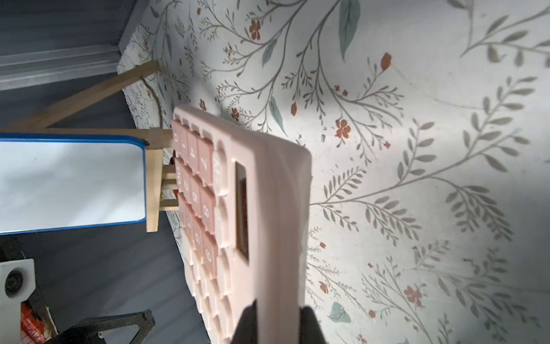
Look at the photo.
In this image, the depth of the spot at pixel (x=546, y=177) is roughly 0.114m.
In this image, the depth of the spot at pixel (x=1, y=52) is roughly 0.500m.
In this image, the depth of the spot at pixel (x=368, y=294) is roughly 0.227m.
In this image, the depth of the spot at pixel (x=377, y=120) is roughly 0.166m.
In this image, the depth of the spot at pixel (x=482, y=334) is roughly 0.161m.
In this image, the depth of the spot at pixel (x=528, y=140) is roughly 0.114m.
